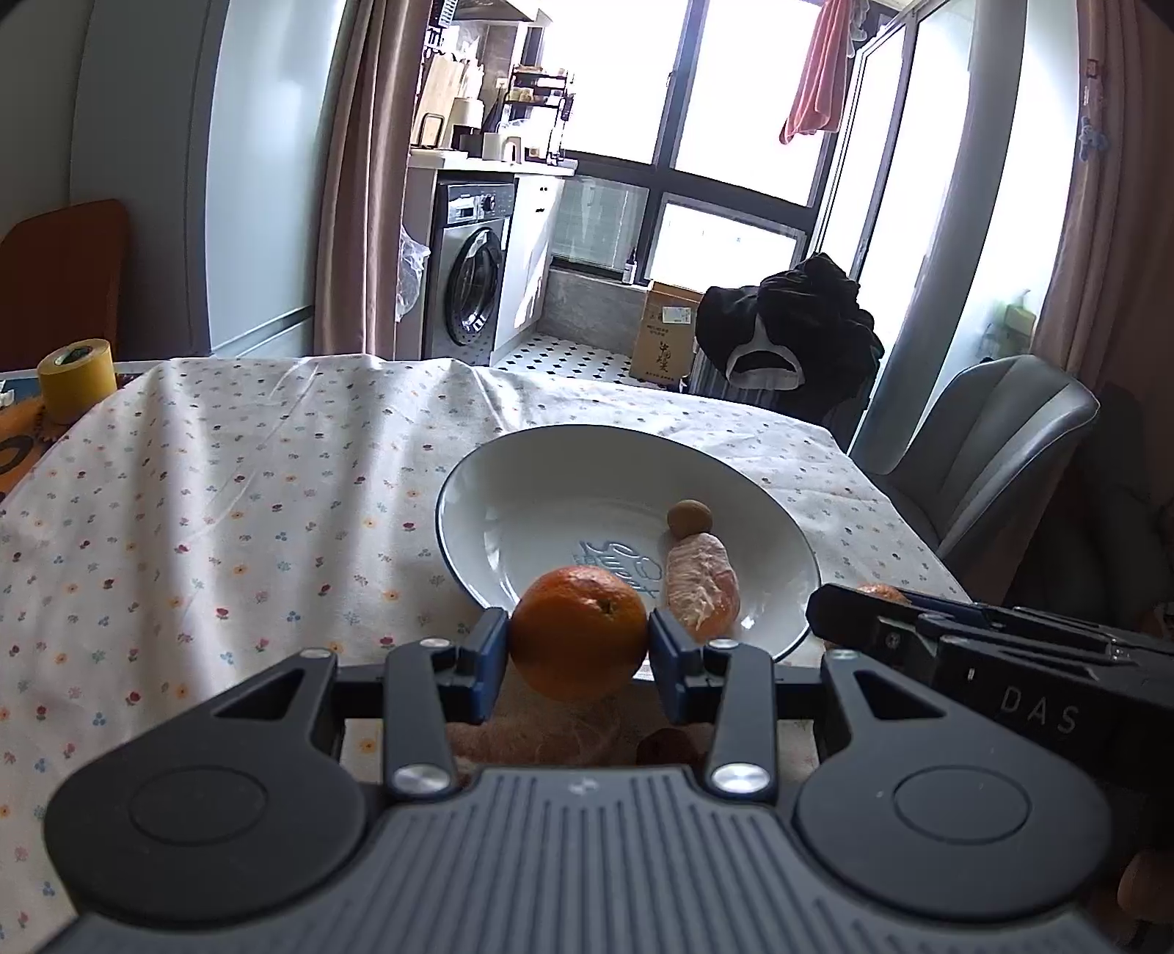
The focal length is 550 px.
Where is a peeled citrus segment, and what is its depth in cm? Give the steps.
Position in the image: (698, 577)
Edges: (667, 600), (735, 575)
Apparent size = √((735 - 667)² + (600 - 575)²) = 72 px
Actual size ≈ 3.8 cm
Distance = focal length · actual size / apparent size = 550 · 3.8 / 72 = 29.0 cm
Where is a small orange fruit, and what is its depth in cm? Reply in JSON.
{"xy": [580, 624], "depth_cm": 13.5}
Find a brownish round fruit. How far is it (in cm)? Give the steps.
Position in the image: (690, 518)
Edges: (667, 524), (710, 511)
Apparent size = √((710 - 667)² + (524 - 511)²) = 45 px
Actual size ≈ 2.7 cm
Distance = focal length · actual size / apparent size = 550 · 2.7 / 45 = 33.0 cm
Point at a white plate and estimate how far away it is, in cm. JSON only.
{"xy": [536, 501], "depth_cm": 32.1}
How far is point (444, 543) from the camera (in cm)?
24.1
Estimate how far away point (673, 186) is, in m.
2.397
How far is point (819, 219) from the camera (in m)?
2.212
